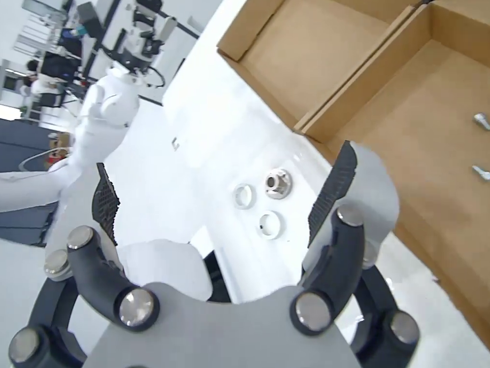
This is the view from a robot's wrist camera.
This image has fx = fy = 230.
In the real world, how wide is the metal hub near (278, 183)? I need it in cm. ~4.8 cm
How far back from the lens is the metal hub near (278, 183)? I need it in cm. ~39.7 cm
